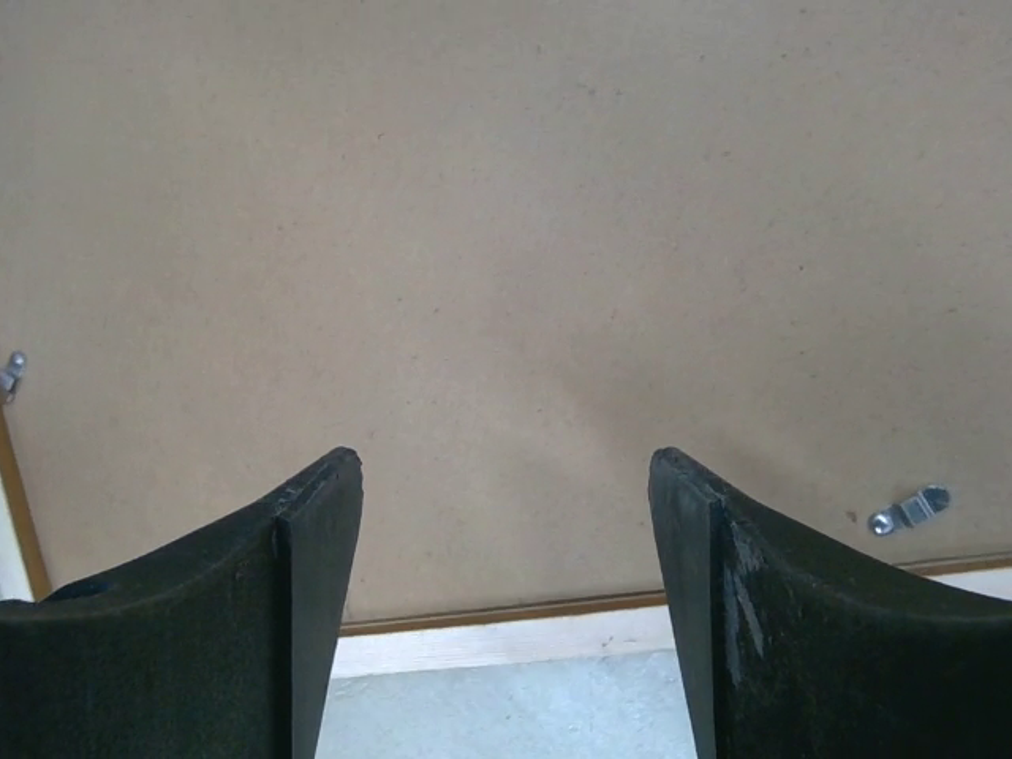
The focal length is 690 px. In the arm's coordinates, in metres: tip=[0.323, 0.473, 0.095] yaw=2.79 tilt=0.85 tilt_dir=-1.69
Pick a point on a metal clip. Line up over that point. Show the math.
Metal clip: at (925, 505)
Where the gripper would land: (567, 419)
Error right in the image ≈ 0.109 m
Error up in the image ≈ -0.023 m
Image right, in the arm's axes = (cos(yaw), sin(yaw)) = (cos(2.79), sin(2.79)) = (-0.939, 0.344)
Image up, in the arm's axes = (-sin(yaw), cos(yaw)) = (-0.344, -0.939)
Move = error right × image right + error up × image up = 0.109 × (-0.939, 0.344) + (-0.023) × (-0.344, -0.939) = (-0.094, 0.059) m
Goal = tip + move = (0.323, 0.473) + (-0.094, 0.059) = (0.229, 0.532) m
Distance to move = √((-0.094)² + 0.059²) = 0.111 m
Lined up before moving (within 0.02 m)? 0.111 ≥ 0.02, so no
